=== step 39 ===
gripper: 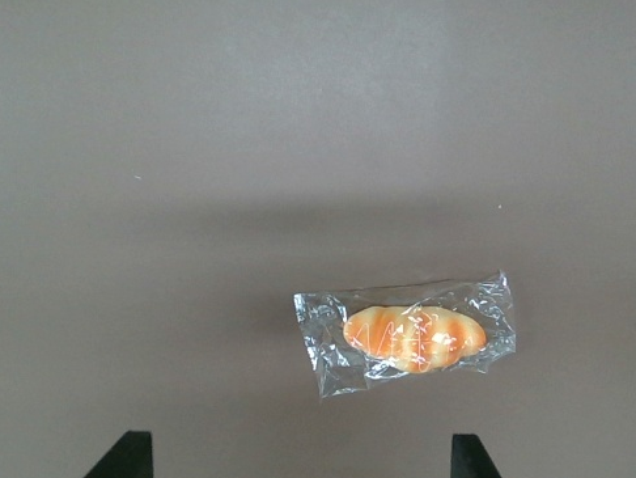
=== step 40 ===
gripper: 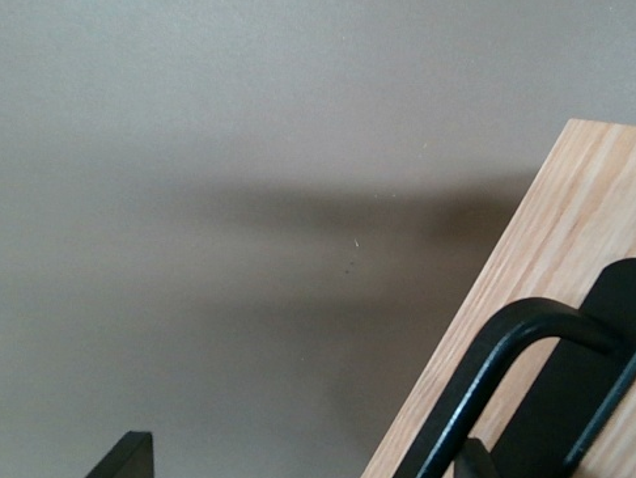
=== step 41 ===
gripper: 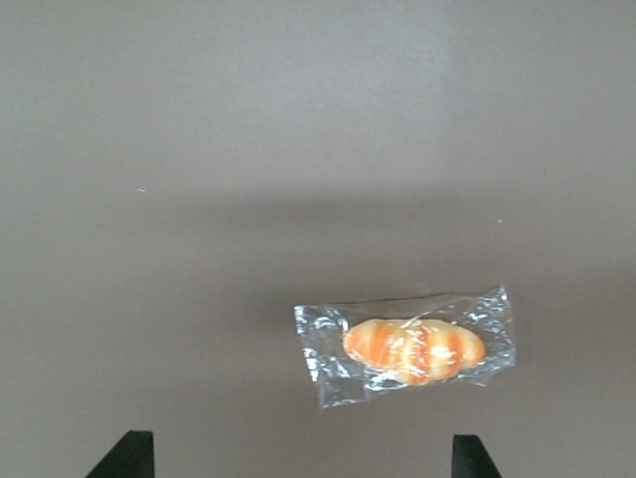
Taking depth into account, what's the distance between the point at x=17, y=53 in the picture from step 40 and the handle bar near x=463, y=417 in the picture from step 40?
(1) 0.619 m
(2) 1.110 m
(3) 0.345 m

(3) 0.345 m

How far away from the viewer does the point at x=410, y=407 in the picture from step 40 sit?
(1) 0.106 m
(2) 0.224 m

(2) 0.224 m

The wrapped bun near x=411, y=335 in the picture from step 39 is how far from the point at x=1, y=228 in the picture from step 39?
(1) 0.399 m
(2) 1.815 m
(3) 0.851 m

(1) 0.399 m

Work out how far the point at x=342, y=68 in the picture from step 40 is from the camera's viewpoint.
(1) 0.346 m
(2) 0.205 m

(1) 0.346 m

